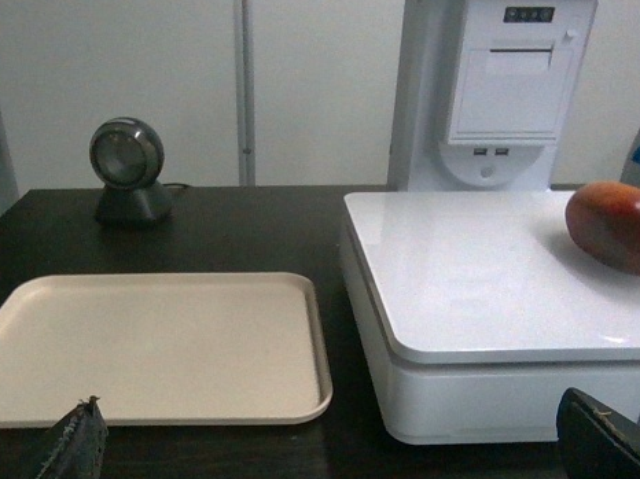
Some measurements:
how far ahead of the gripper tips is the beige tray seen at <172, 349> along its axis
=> About 31.8 centimetres.
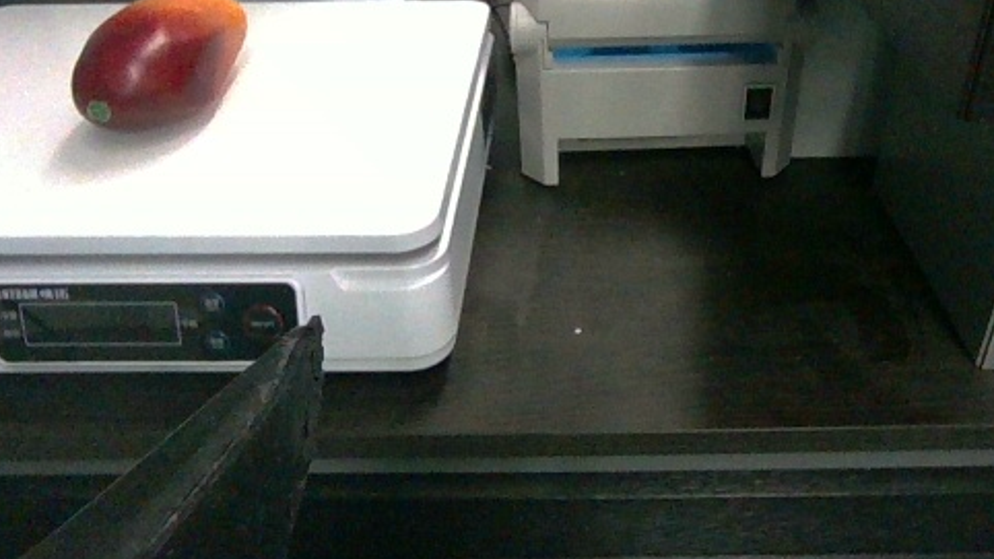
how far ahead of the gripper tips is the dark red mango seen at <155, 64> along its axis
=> About 27.8 centimetres.
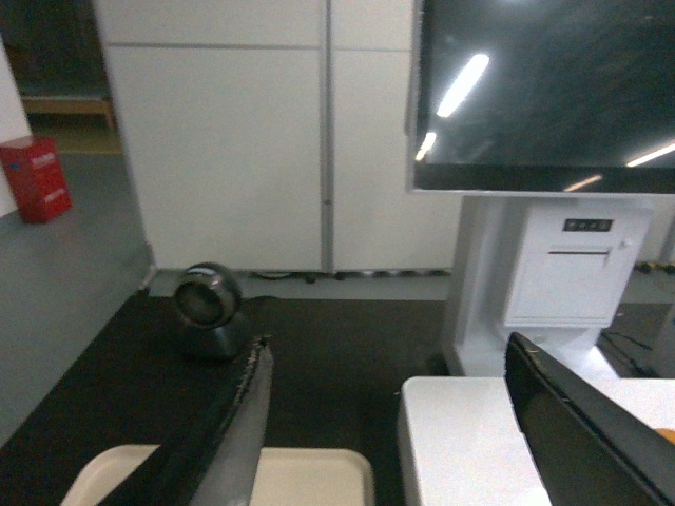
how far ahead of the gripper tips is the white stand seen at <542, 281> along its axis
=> About 29.7 centimetres.
